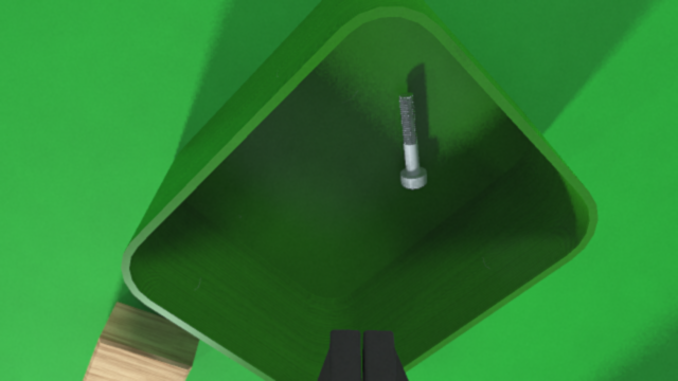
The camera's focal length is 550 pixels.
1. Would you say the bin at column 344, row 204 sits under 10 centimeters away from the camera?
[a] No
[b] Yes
a
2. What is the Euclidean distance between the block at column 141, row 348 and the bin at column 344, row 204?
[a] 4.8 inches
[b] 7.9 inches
a
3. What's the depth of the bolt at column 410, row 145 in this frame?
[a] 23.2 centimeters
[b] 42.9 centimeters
a
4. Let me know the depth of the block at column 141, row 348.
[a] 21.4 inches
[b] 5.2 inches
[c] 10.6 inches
c
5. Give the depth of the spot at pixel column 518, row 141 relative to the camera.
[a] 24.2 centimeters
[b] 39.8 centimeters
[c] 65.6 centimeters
a
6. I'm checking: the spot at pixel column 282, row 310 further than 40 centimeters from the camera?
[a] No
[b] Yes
a
